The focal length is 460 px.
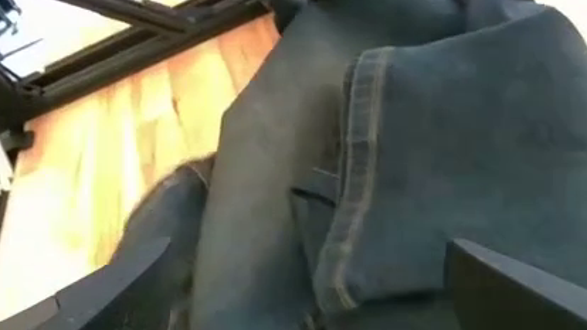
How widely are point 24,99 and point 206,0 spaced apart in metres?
0.24

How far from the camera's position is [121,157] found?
440 mm

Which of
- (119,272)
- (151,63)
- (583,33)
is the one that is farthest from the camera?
(151,63)

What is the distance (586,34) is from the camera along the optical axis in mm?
366

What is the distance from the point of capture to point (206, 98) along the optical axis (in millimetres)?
459

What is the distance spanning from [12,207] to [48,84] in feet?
0.61

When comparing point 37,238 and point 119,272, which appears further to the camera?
point 37,238

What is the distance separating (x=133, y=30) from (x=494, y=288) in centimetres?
54.9

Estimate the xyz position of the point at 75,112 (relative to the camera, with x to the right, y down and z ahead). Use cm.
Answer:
(-25.1, -6.0, 51.6)

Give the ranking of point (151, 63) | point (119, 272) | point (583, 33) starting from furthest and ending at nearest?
1. point (151, 63)
2. point (583, 33)
3. point (119, 272)

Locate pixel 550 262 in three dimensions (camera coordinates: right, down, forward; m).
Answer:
(0.102, 0.039, 0.184)

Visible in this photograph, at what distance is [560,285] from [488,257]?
15 millimetres

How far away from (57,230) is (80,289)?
1.233ft

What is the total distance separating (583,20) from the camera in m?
0.38

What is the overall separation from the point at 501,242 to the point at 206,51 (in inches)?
15.94

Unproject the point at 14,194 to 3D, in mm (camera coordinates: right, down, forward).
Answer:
(-286, 30, 453)

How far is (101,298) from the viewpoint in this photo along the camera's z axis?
0.07 m

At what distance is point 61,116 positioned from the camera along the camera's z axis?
51.9 cm

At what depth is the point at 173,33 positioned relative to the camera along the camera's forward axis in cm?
52.1

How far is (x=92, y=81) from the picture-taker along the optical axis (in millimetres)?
530

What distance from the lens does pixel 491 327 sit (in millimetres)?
89

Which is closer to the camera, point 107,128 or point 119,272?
point 119,272

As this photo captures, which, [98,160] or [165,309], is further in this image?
[98,160]
